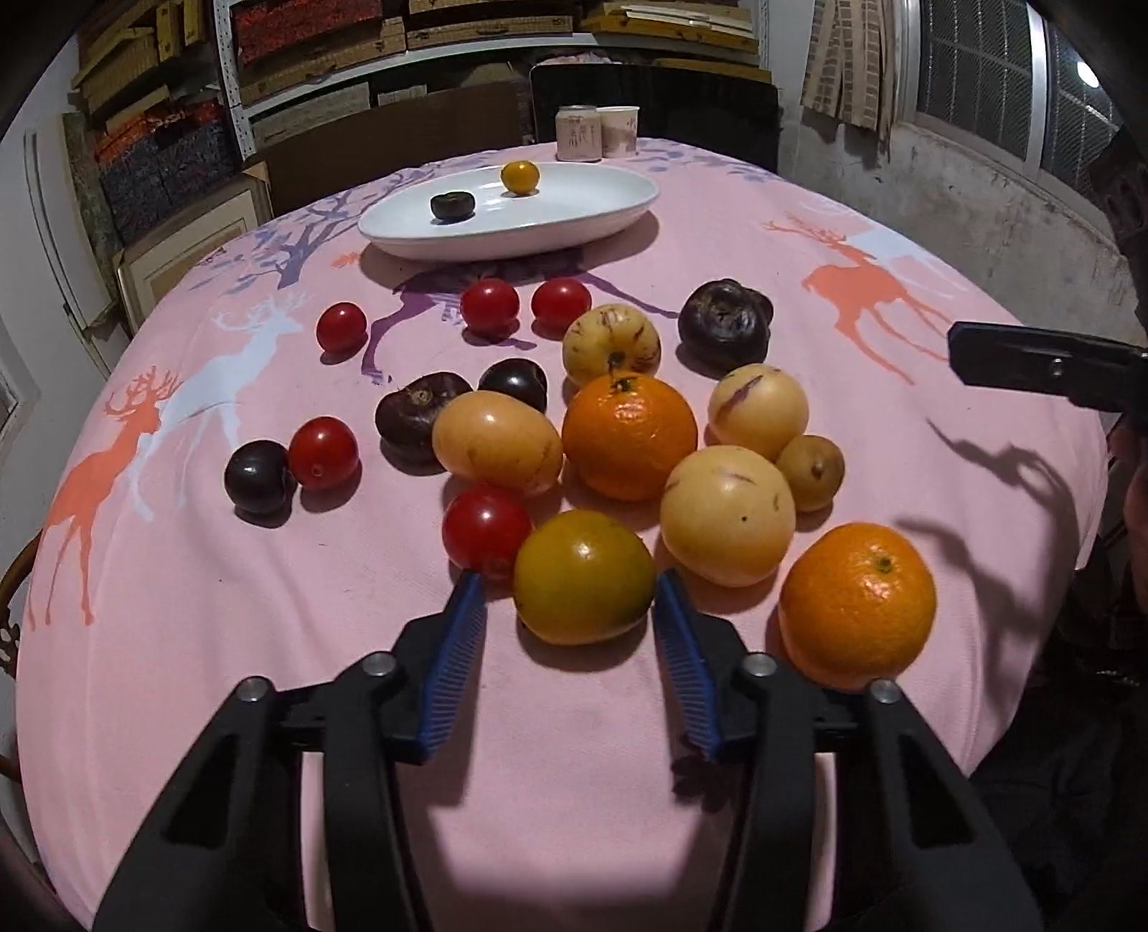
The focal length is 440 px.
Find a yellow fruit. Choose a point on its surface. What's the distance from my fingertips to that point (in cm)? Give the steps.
Where the fingertips would meet: at (566, 587), depth ~ 13.1 cm
Yellow fruit: at (583, 571), depth ~ 10.3 cm
Forward = object depth - fingertip depth = 10.3 - 13.1 = -2.8 cm
Right of the fingertips ~ 0.4 cm
Down from the fingertips ~ -1.1 cm
Distance = sqrt(forward**2 + right**2 + down**2) = sqrt((-2.8)**2 + 0.4**2 + (-1.1)**2) = 3.0 cm
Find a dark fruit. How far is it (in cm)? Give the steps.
Location: (520, 380)
Opposite edges: (489, 368), (547, 390)
Span in the image = sqrt((547 - 489)**2 + (390 - 368)**2) = 62 px
Physical span ~ 2.5 cm
Distance from the camera = focal length * physical span / span in the image = 440 * 2.5 / 62 = 17.7 cm
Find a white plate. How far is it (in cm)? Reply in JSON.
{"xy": [580, 202], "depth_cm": 36.4}
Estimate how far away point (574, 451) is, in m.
0.142
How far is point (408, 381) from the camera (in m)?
0.205
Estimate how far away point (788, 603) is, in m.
0.101
